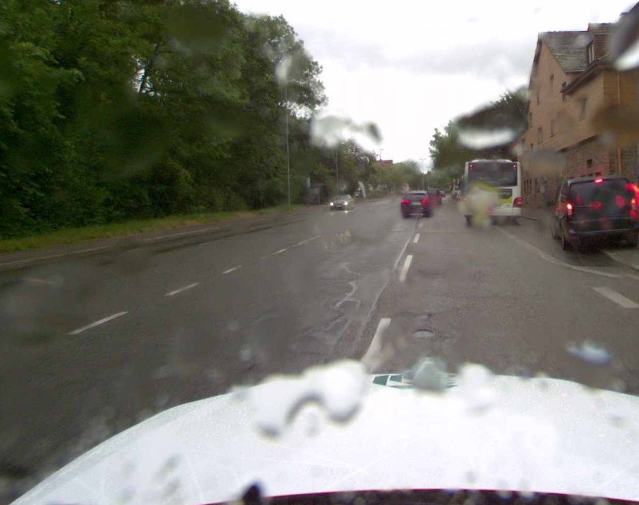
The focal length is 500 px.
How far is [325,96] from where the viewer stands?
55.6m

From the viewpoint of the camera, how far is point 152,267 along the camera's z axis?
11.7 metres

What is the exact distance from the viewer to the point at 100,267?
1264 centimetres

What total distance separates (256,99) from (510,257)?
1045 inches

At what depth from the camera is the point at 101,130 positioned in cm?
2631

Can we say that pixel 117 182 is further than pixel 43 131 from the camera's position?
Yes

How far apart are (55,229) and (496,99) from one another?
35766 mm

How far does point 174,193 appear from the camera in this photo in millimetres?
29815

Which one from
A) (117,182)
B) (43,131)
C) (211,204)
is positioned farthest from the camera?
(211,204)

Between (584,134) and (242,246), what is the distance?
18.1 m

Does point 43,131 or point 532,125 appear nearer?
point 43,131

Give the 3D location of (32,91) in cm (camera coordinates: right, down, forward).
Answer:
(-875, -508, 1710)

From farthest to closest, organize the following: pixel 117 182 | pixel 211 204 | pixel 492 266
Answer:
pixel 211 204
pixel 117 182
pixel 492 266

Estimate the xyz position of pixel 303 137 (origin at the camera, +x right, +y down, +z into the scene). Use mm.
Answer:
(-1522, -14727, 64949)

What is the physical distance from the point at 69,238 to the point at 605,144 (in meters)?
21.9

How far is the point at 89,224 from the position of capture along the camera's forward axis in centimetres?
2346

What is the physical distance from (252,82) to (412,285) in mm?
32342

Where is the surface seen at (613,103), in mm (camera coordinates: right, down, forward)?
(13044, -6387, 19824)

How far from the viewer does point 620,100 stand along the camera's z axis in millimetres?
19690

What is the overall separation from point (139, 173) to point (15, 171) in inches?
310

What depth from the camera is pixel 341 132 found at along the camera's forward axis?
239 ft

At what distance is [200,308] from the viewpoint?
714 centimetres

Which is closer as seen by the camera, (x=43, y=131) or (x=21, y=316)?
(x=21, y=316)
